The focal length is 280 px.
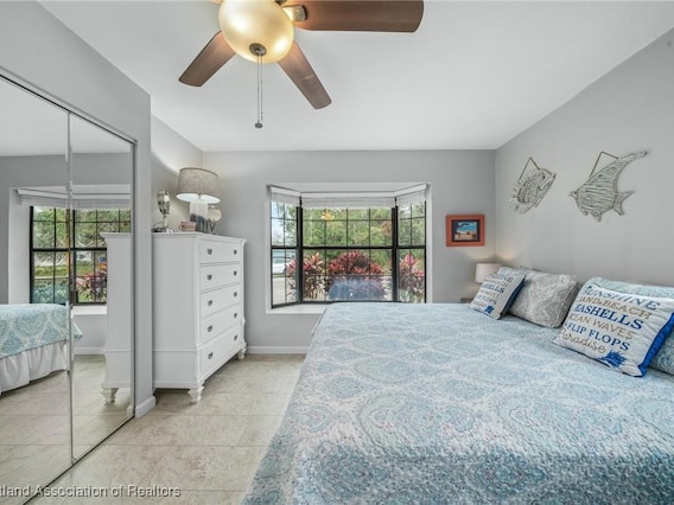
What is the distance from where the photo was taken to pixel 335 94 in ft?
6.92

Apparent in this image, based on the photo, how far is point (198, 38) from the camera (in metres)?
1.61

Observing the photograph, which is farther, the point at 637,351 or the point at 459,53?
the point at 459,53

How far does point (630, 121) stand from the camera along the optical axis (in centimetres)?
169

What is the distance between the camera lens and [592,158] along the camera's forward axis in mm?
1959

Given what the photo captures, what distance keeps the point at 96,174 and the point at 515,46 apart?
2625mm

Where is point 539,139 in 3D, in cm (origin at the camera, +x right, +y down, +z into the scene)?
(184, -103, 251)

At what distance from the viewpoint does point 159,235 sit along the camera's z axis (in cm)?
227

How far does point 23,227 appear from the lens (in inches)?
55.8

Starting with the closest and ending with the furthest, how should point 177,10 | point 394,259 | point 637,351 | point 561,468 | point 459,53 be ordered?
point 561,468
point 637,351
point 177,10
point 459,53
point 394,259

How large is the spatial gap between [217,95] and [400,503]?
2.56m

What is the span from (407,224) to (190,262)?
2527 mm

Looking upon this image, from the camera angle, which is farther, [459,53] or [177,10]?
[459,53]

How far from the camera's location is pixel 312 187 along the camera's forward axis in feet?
11.7

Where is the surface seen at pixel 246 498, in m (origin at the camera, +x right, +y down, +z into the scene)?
(-0.24, 0.66, 0.77)

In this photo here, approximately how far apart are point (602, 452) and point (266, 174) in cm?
331

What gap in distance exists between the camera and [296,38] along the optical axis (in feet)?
5.14

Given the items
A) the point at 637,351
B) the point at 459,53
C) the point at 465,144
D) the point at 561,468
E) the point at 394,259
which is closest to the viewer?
the point at 561,468

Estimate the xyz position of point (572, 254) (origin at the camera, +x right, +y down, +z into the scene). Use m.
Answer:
(1.84, 0.01, 2.15)

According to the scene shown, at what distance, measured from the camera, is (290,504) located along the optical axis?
26.8 inches

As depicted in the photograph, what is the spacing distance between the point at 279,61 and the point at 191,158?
211cm

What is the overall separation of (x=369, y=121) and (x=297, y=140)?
2.74 feet

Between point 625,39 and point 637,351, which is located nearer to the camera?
point 637,351
